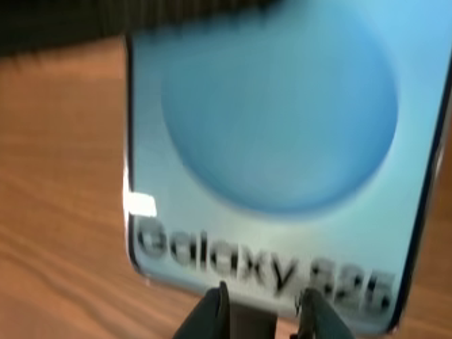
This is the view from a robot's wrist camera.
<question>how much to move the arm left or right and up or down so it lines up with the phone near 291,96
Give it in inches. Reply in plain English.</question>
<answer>Translate 0.2 inches right and 1.7 inches up.</answer>
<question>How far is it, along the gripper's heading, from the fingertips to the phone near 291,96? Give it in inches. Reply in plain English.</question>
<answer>About 0.7 inches, forward only.</answer>
